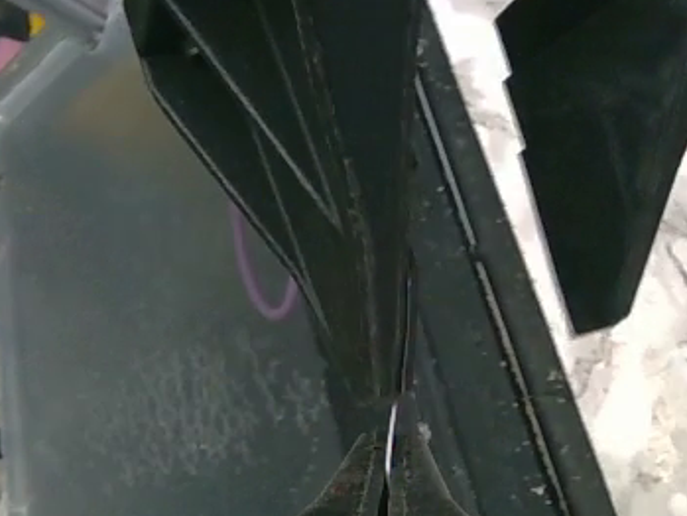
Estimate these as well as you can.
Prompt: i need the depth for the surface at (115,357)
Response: 26.2 inches

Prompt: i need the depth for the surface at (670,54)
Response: 5.4 inches

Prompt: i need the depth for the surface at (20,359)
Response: 30.1 inches

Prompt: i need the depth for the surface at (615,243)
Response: 6.2 inches

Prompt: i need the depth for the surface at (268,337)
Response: 21.7 inches

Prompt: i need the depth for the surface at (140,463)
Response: 23.9 inches

